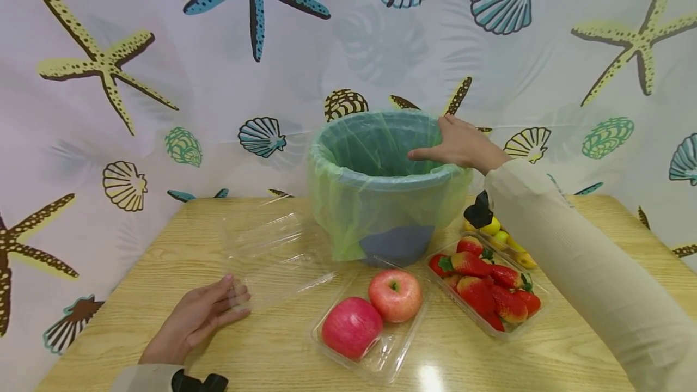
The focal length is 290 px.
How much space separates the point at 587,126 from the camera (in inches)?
21.88

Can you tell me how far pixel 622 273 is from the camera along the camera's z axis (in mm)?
227

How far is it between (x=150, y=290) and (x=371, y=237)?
1.296 feet

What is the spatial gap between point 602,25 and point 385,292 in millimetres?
549

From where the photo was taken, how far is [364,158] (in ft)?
1.746

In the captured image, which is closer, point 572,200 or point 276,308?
point 276,308

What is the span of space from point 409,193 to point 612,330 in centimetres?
22.3

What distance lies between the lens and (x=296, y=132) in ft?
1.877

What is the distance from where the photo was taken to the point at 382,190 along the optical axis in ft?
1.114

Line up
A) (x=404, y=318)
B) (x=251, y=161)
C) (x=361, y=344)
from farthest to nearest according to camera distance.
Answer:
(x=251, y=161), (x=404, y=318), (x=361, y=344)

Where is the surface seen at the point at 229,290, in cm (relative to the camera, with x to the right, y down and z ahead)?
(-20.2, 15.4, 41.9)

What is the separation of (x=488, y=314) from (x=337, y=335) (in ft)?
0.690

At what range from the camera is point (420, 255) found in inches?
20.95

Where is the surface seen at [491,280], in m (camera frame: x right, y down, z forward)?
(0.188, 0.147, 0.443)

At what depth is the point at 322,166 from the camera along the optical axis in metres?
0.366

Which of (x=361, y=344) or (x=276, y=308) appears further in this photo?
(x=276, y=308)

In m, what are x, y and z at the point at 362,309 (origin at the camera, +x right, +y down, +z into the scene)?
(-0.007, 0.167, 0.378)

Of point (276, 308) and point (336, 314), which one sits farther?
point (276, 308)

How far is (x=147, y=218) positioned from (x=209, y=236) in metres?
0.126

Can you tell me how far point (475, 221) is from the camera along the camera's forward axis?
353 mm

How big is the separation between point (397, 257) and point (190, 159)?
0.491 meters

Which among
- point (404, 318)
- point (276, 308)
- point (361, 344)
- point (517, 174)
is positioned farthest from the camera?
point (276, 308)

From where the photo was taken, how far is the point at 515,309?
1.303 ft
